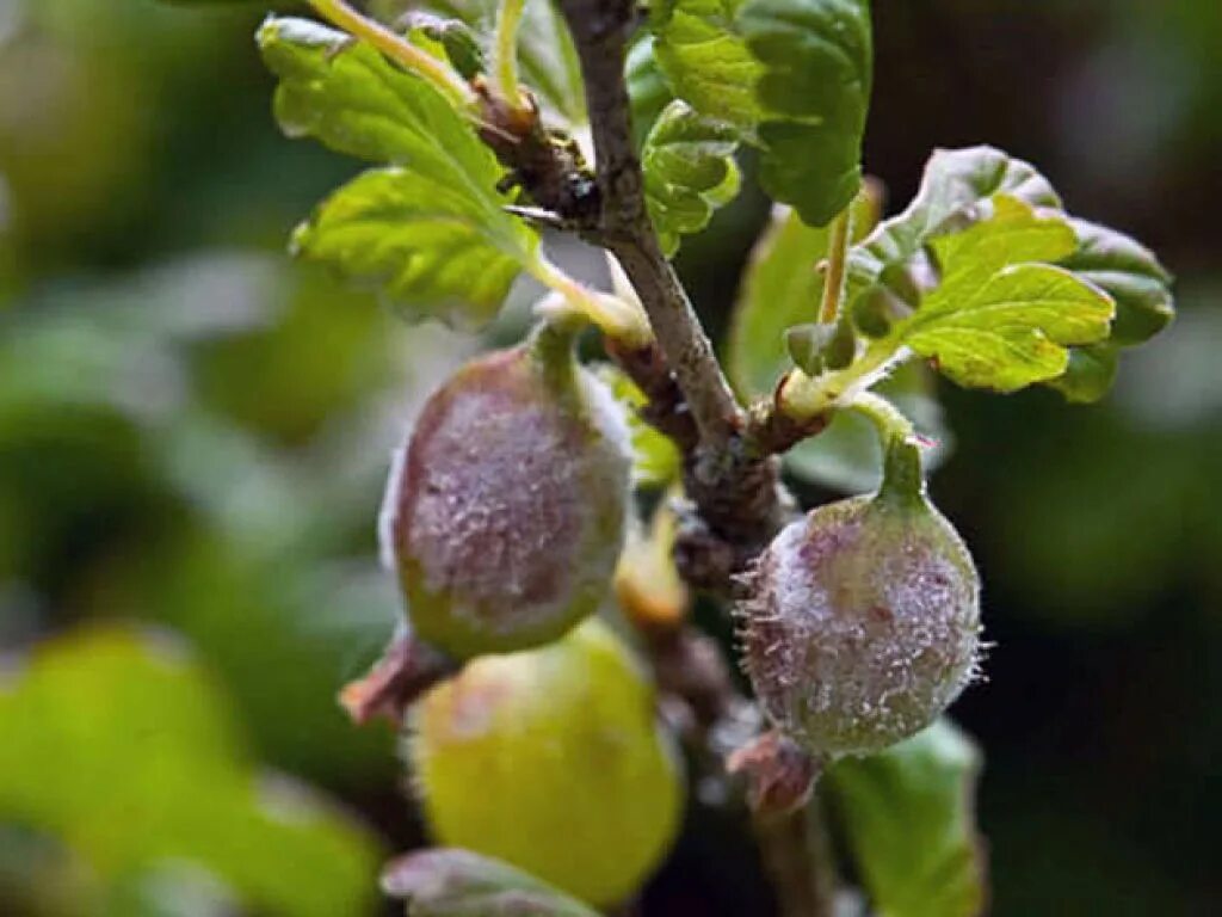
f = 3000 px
In three-dimensional space, how far apart are the gooseberry at (x=508, y=500) and the green leaf at (x=406, y=202)? Use centimetres. Leave out the unit.
1.8
What length does the gooseberry at (x=508, y=500) have? Use centimetres. Leave out the unit.
1.7
Tell me the width of the gooseberry at (x=508, y=500) in the real world. Use centimetres. Leave out the unit.
1.2
How far away from the viewer does the gooseberry at (x=508, y=500) sit? Use centimetres. Leave out the unit.
15.4
What's the depth of the green leaf at (x=406, y=202) in this frame? Use centimetres. Leave out the unit.
16.0
